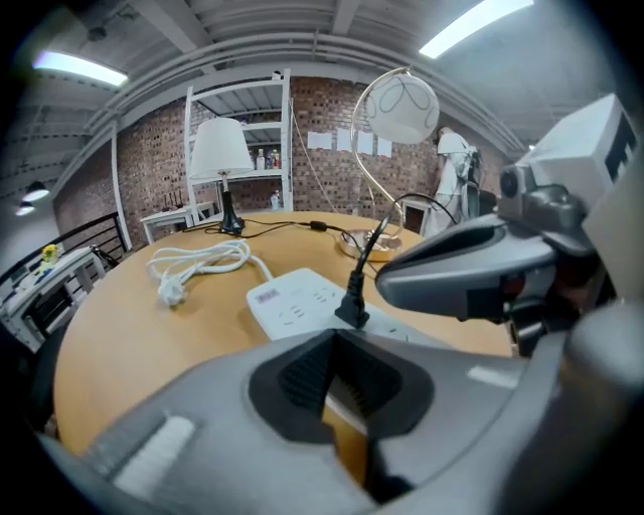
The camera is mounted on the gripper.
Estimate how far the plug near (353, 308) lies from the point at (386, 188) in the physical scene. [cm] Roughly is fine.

~213 cm

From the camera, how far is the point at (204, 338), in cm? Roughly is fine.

~12 cm

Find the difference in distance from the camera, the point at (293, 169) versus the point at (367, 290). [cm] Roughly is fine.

~136 cm

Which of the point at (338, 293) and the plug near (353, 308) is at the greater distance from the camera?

the point at (338, 293)

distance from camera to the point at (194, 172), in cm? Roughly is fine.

~31 cm

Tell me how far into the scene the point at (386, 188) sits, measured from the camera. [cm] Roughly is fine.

~185 cm

